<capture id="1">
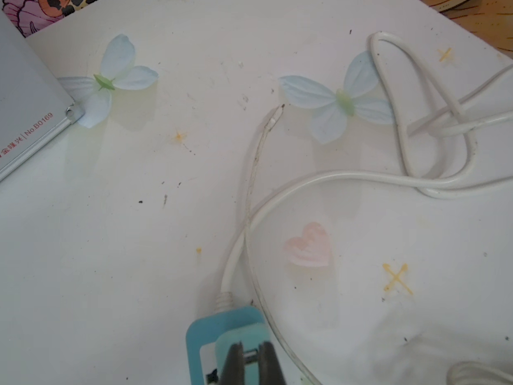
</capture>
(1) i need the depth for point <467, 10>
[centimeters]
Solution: 35.3
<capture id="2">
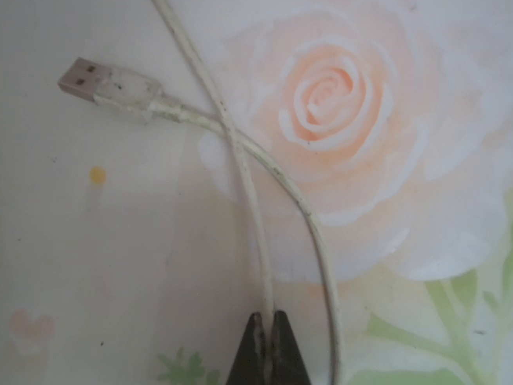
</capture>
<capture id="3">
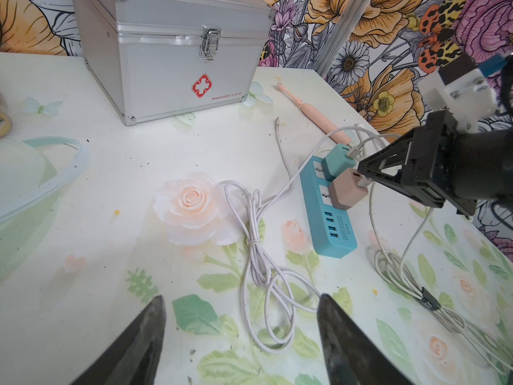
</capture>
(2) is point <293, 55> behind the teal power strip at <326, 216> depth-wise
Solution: Yes
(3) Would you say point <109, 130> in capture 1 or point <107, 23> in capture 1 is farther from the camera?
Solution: point <107, 23> in capture 1
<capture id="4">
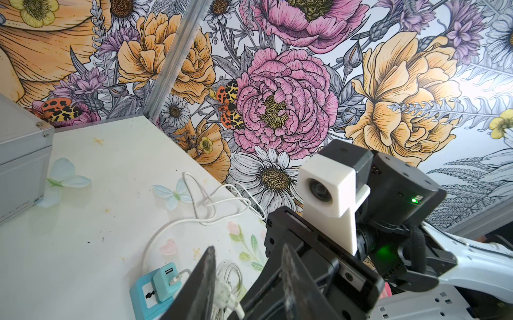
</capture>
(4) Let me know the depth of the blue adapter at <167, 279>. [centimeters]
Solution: 29.1
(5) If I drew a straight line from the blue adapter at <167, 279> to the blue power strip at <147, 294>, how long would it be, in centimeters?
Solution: 4.7
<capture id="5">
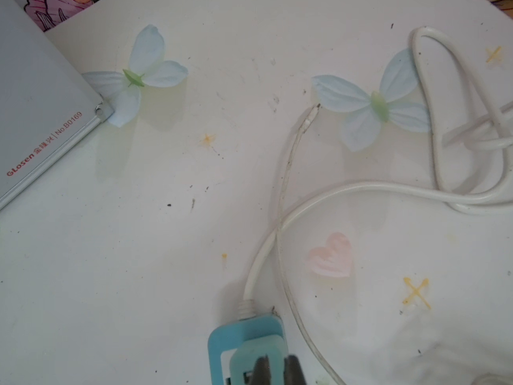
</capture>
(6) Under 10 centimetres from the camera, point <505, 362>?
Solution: No
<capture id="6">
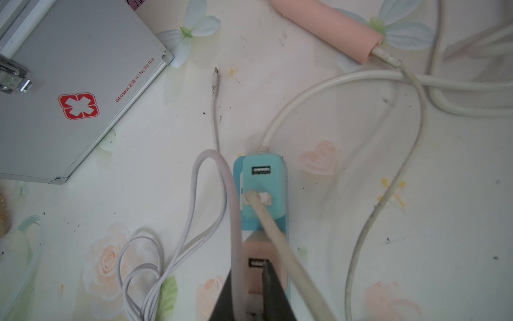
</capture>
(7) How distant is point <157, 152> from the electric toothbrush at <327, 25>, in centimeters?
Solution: 24.5
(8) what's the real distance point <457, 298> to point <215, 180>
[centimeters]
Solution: 23.2
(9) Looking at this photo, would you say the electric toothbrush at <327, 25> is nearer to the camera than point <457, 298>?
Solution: No
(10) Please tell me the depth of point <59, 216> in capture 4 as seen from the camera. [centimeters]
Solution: 32.3
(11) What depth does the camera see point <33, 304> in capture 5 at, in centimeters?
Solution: 22.0
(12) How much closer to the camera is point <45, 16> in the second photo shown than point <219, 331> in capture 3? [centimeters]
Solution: 11.9
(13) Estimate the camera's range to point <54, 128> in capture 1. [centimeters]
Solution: 24.7
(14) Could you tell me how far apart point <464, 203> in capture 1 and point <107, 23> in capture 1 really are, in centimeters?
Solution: 39.5
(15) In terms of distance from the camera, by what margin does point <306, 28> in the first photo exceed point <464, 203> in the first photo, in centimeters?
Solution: 7.8
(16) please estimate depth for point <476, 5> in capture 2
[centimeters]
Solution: 8.9
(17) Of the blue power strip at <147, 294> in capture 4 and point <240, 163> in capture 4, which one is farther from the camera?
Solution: point <240, 163> in capture 4
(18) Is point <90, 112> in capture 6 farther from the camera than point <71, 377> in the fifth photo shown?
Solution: Yes
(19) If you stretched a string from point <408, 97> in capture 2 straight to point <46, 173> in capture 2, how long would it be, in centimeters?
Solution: 13.7
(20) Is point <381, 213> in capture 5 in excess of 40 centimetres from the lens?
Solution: No
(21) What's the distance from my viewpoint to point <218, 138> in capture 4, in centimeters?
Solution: 68.5
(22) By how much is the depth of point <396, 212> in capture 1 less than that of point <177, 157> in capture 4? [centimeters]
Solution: 39.0
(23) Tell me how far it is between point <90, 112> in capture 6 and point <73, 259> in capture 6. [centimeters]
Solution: 19.4
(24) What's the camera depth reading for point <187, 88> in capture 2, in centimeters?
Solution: 9.7
